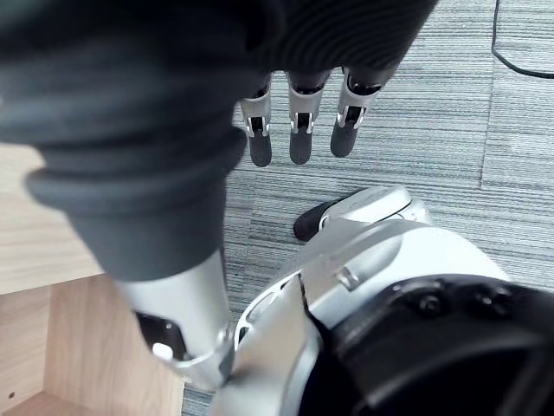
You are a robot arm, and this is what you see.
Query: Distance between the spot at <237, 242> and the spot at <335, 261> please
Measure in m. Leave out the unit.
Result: 0.523
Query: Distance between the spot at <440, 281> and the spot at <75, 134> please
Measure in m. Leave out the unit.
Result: 0.124
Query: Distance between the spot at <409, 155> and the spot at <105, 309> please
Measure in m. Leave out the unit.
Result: 0.767
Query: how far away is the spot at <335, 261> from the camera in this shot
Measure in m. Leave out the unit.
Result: 0.126
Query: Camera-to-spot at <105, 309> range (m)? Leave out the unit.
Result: 0.621
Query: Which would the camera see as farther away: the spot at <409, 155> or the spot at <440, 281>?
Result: spot at <409, 155>
